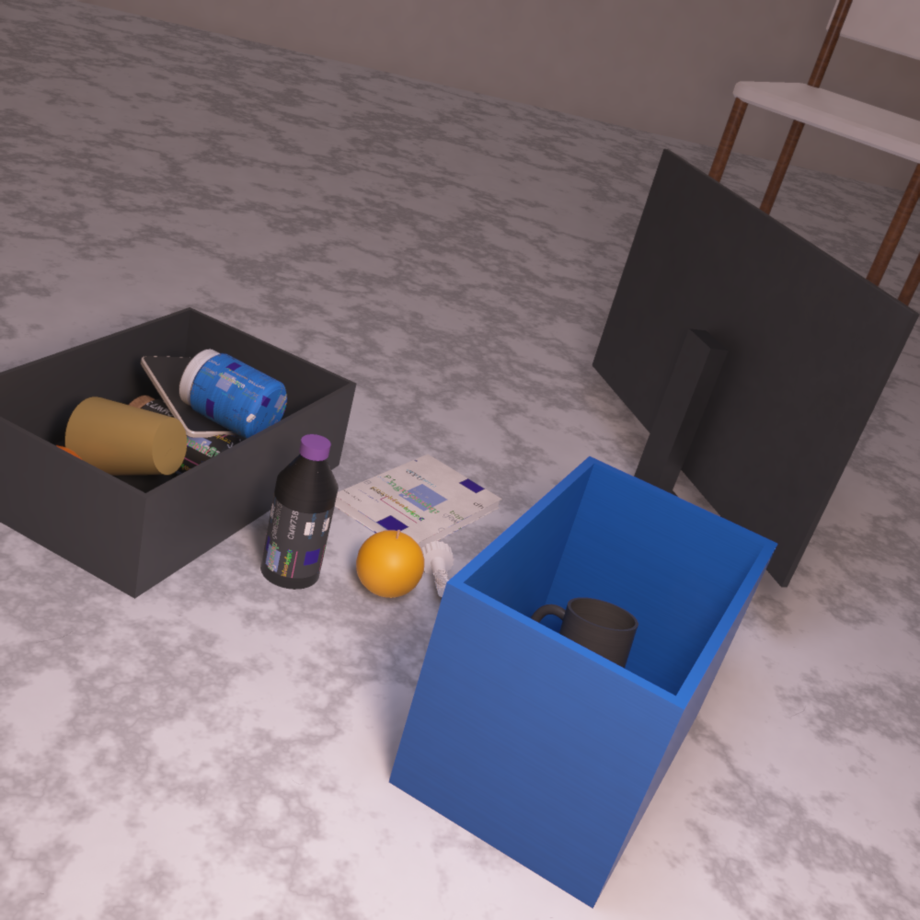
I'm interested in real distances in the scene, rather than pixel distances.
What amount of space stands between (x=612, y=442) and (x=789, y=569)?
515 millimetres

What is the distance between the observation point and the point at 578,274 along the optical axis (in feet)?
7.543

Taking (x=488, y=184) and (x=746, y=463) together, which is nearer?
(x=746, y=463)

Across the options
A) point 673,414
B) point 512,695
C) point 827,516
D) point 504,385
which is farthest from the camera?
point 504,385

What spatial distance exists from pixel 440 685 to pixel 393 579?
0.872 ft

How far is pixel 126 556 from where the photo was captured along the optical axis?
1.030 meters

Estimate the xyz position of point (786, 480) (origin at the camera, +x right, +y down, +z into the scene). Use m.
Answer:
(0.354, 0.022, 1.147)

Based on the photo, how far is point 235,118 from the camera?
2745 millimetres

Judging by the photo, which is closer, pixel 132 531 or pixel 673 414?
pixel 132 531

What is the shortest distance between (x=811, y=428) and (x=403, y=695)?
508 millimetres

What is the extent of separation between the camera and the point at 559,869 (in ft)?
2.820

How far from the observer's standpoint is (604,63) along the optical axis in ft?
12.798

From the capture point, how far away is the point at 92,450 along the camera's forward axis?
114.8 cm

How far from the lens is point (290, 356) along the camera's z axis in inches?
52.32

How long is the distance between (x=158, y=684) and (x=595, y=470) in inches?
18.16

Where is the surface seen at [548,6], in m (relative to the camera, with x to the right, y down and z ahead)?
(0.318, -1.621, 3.777)

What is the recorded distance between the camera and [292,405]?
1355 millimetres

